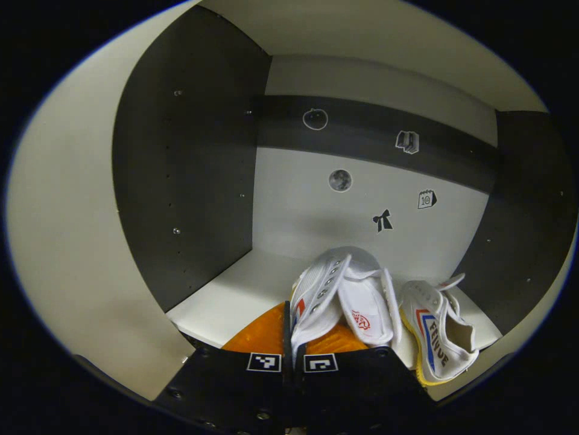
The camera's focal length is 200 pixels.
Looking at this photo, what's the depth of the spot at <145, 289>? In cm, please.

Somewhere near 12.7 centimetres.

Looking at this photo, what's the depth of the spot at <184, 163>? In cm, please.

Somewhere near 17.5 centimetres.

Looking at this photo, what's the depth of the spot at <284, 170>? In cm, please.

Somewhere near 33.1 centimetres.

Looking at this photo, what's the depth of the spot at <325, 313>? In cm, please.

Somewhere near 10.5 centimetres.

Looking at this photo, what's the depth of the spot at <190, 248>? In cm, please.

Somewhere near 21.7 centimetres.

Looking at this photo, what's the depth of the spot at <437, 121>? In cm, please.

Somewhere near 20.3 centimetres.

